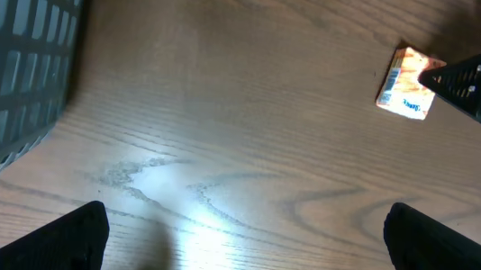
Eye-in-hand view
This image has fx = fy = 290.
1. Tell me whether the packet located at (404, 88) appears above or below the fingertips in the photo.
Above
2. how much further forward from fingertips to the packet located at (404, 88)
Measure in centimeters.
25.0
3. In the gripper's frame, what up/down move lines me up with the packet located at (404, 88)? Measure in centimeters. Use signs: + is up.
-4.9
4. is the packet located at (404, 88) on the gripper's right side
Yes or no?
Yes
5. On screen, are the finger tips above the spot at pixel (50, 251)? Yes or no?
Yes
